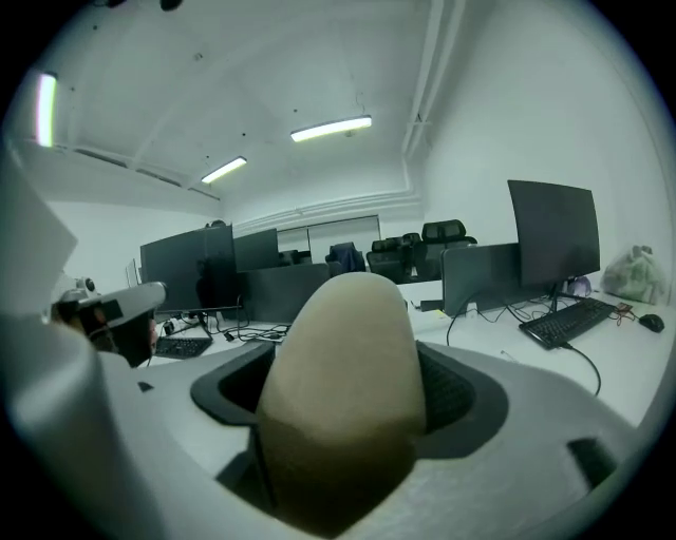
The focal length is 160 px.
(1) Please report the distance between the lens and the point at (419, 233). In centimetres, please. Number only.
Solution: 310.0
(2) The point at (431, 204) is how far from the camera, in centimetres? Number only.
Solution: 253.5
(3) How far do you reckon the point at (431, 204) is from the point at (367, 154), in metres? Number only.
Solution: 1.722
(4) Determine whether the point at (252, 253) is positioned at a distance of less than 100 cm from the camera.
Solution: Yes.
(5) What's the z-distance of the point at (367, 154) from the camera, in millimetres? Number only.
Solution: 2977
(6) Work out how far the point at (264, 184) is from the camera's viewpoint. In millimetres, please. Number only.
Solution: 3595
